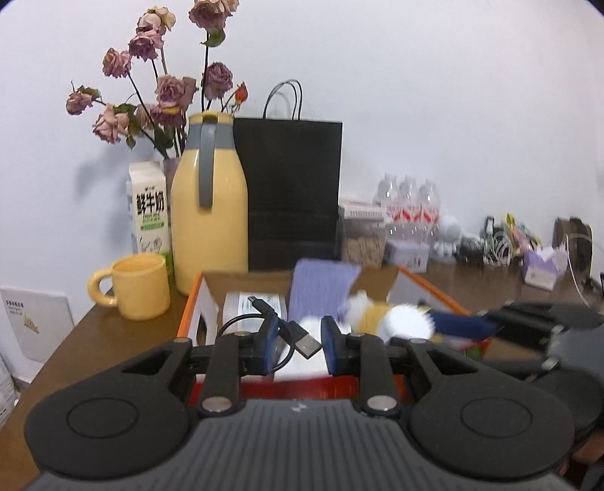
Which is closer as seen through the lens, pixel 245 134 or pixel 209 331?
pixel 209 331

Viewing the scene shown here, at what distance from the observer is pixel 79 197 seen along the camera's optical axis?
0.603 m

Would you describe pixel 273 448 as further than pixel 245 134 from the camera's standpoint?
No

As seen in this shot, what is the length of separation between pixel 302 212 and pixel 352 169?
208 mm

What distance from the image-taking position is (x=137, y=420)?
0.153ft

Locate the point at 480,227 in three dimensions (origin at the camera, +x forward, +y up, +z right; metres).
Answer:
(0.797, 0.081, 0.601)

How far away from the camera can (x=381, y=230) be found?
0.605 metres

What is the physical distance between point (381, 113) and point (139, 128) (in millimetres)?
583

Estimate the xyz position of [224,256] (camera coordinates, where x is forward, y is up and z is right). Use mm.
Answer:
(456, -7, -125)

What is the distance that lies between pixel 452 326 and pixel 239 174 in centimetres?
39.2

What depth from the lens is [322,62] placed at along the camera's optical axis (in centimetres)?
59.5

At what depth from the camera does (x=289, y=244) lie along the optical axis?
606 mm

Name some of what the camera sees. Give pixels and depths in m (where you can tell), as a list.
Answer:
- yellow thermos jug (210, 212): 0.421 m
- red cardboard box (193, 302): 0.308 m
- yellow mug (138, 287): 0.363 m
- milk carton (149, 212): 0.490 m
- black USB cable (294, 331)
- purple cloth (321, 280): 0.376 m

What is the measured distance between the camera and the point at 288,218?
0.593 m

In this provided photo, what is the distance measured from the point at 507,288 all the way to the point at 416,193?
356mm

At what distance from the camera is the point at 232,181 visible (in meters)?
0.437

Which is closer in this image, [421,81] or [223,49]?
[223,49]

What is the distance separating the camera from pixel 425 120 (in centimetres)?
67.2
